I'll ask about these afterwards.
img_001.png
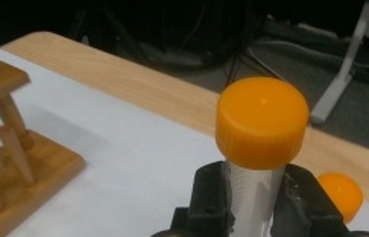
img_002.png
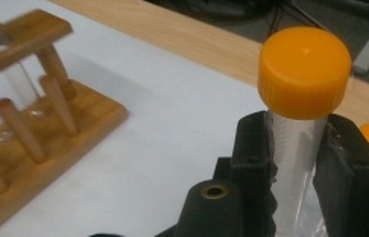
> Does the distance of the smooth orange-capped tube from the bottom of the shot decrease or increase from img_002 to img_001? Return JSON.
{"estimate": "decrease"}
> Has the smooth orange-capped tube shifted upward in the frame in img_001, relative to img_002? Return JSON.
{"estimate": "no"}
